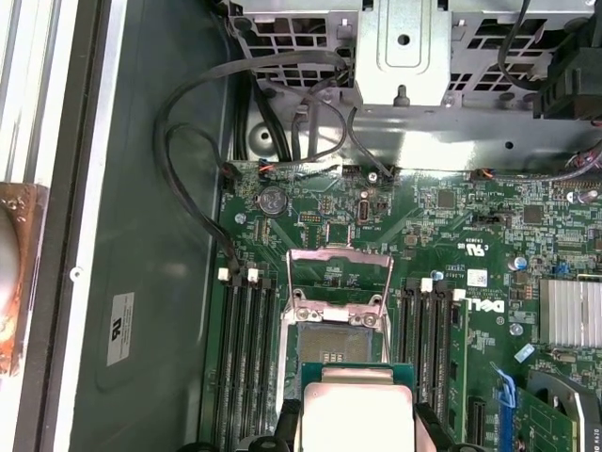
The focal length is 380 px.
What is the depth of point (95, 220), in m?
0.128
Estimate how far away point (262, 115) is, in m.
0.300
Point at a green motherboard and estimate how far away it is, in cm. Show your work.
Location: (473, 245)
Edge pixels: (209, 306), (540, 313)
Size in the image = √((540 - 209)² + (313 - 306)²) = 331 px
Physical size ≈ 22.6 cm
Depth = focal length × physical size / size in the image = 380 × 22.6 / 331 = 25.9 cm
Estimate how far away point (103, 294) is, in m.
0.151
